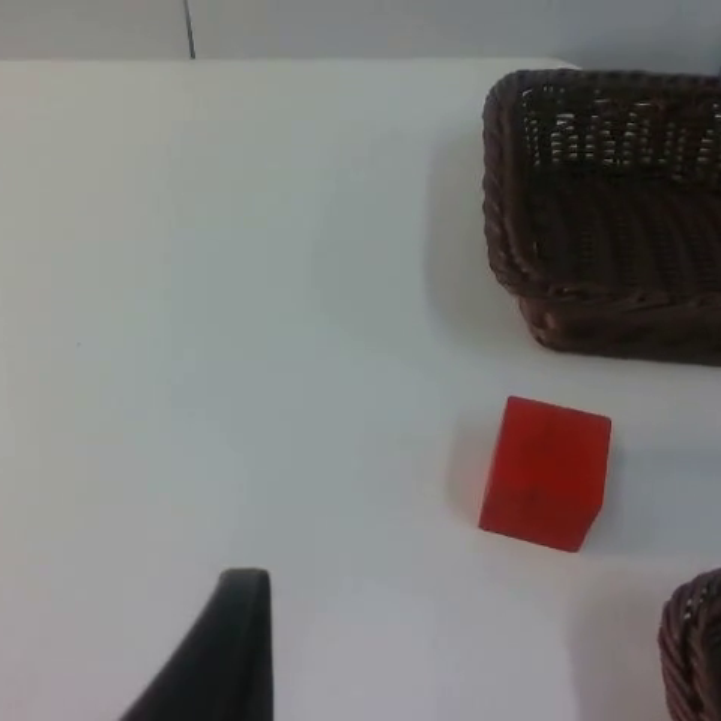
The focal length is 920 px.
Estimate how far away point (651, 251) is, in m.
0.542
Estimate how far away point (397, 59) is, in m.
0.689
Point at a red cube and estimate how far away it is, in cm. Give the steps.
Pixel: (544, 475)
Edges: (533, 542), (565, 407)
Size in the image = √((565 − 533)² + (542 − 407)²) = 139 px
Real size ≈ 6.6 cm
Depth = focal length × real size ÷ size in the image = 920 × 6.6 ÷ 139 = 43.7 cm
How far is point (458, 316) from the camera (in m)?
0.536
